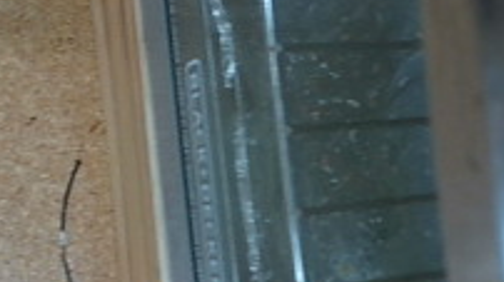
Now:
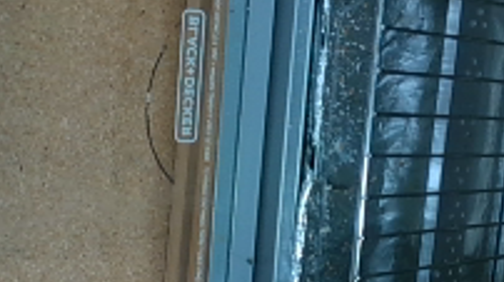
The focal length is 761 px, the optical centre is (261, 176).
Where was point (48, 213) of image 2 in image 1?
out of view
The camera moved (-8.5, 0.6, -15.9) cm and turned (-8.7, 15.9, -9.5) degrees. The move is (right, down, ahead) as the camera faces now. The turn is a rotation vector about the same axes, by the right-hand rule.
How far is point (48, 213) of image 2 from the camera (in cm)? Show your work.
In image 1: out of view, so can't triangulate
Estimated depth: about 38.3 cm
